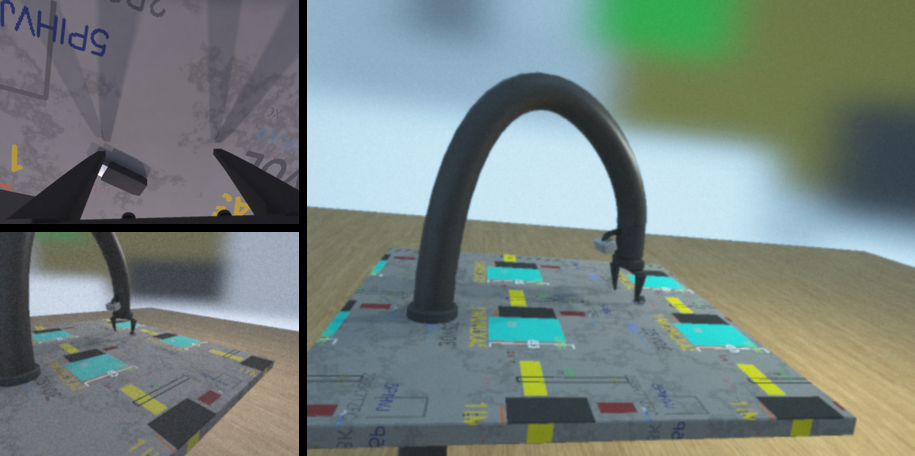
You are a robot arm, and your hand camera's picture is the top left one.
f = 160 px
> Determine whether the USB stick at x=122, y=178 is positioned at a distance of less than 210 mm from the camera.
yep
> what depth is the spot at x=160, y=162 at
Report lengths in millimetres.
About 137 mm from the camera.
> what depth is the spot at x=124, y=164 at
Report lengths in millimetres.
Estimated at 137 mm.
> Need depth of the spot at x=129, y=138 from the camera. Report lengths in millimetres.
About 129 mm from the camera.
